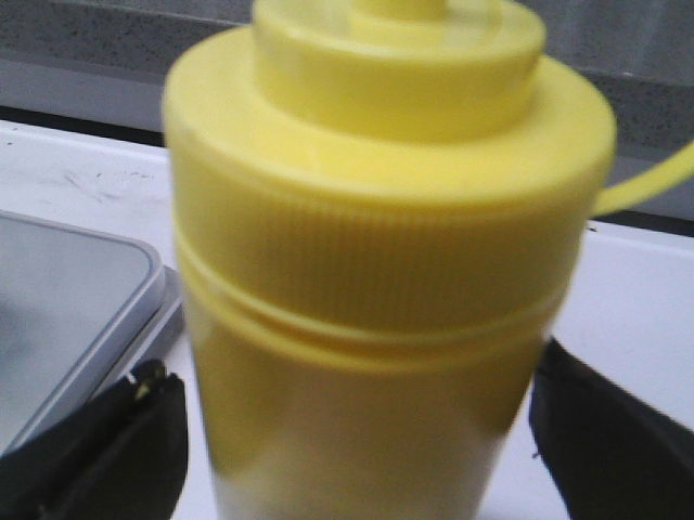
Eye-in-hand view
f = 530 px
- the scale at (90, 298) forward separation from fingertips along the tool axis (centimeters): 10
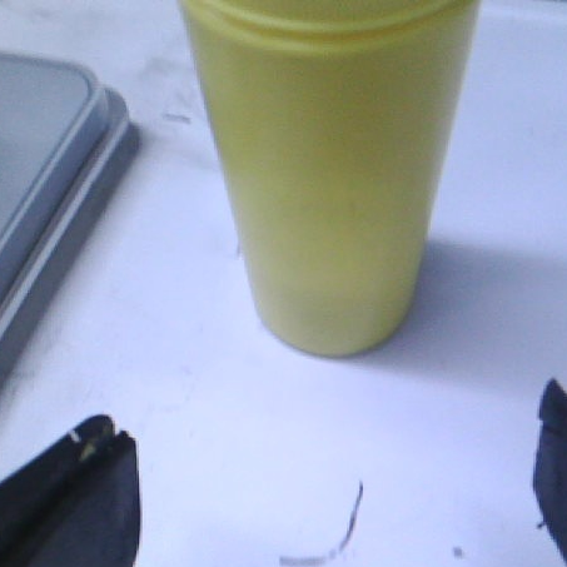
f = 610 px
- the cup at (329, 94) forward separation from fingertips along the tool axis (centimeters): 2
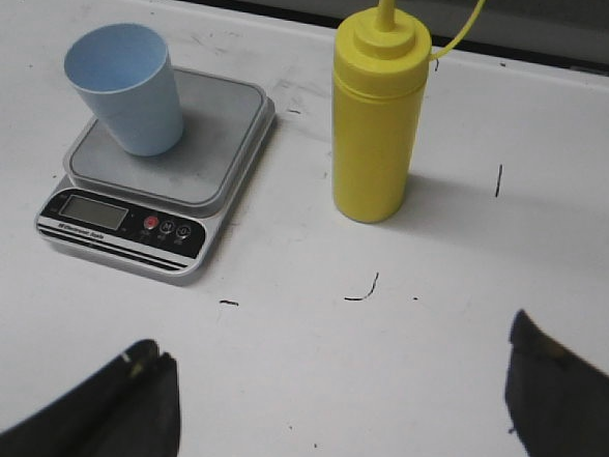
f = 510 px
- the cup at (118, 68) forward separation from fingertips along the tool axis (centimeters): 33
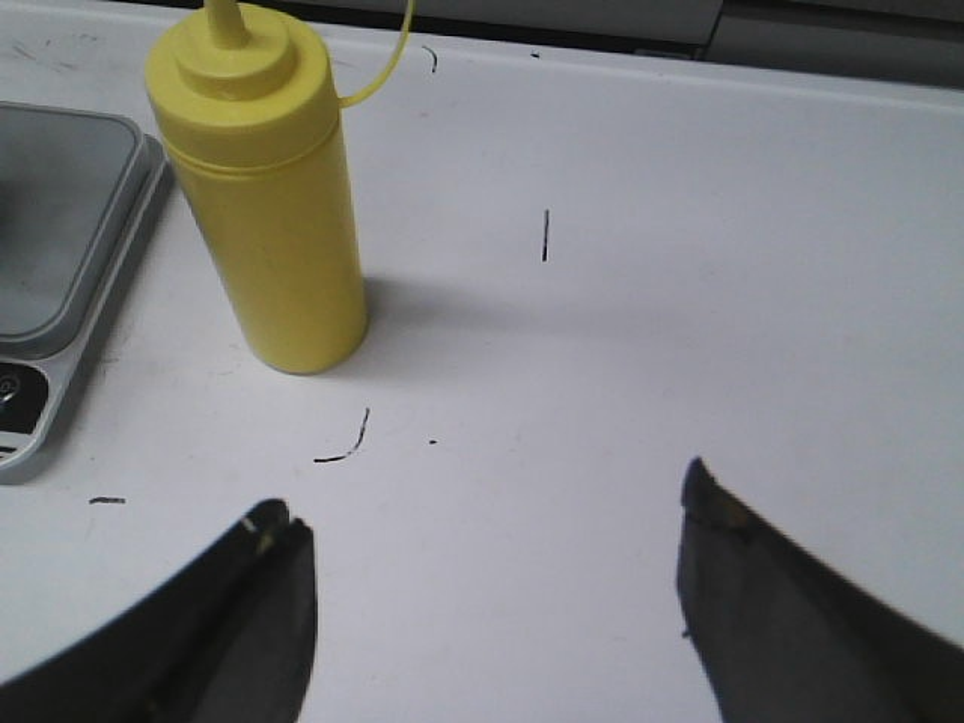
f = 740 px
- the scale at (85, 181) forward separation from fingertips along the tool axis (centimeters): 29
